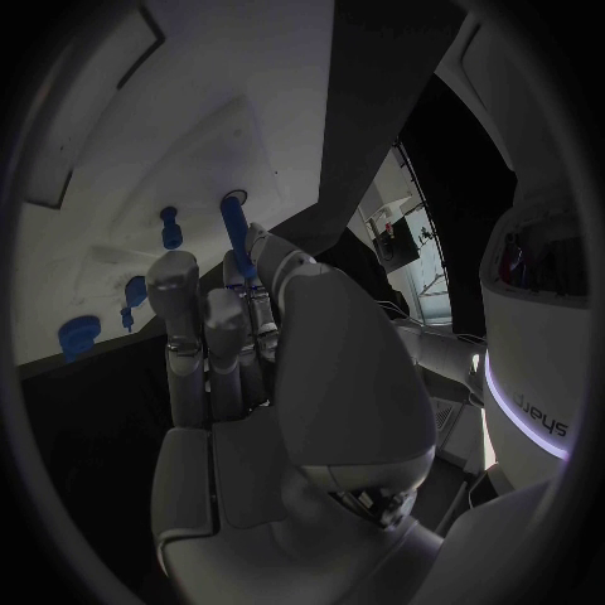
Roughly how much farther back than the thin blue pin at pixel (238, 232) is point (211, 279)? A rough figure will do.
About 14 centimetres

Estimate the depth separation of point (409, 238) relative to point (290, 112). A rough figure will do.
About 114 centimetres

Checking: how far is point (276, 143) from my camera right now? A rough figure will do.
About 9 centimetres

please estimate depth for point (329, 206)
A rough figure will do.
About 25 centimetres

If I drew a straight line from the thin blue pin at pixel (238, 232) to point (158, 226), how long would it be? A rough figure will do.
About 6 centimetres

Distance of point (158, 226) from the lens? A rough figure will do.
About 9 centimetres

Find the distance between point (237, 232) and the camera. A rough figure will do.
About 12 centimetres

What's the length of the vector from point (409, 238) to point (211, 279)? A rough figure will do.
About 151 centimetres

